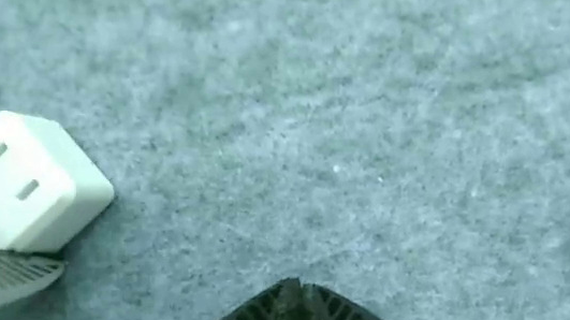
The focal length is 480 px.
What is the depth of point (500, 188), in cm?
12.9
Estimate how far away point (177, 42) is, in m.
0.14
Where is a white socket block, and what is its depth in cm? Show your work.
Pixel: (48, 191)
Edges: (52, 121), (52, 251)
Size in the image = 251 - 121 = 130 px
Physical size ≈ 3.5 cm
Depth = focal length × physical size / size in the image = 480 × 3.5 / 130 = 12.9 cm
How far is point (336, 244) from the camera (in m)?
0.13
